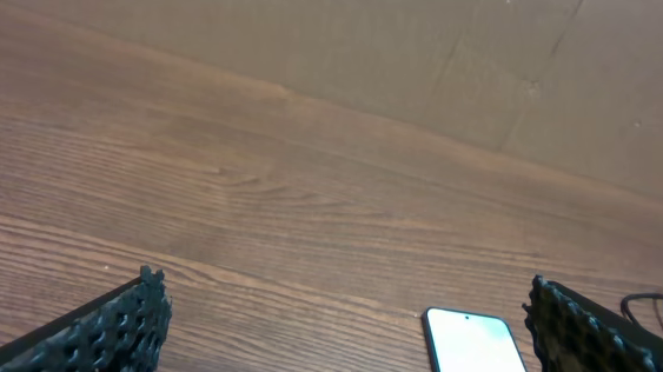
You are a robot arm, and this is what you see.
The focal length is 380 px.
Would the phone remain out ahead of the end effector after it moves 59mm forward?

yes

Tell me whether the phone is above or below the gripper axis in the wrist view, and how far.

down by 183mm

By how much, and which way, is the phone off to the side of the gripper?

right by 93mm

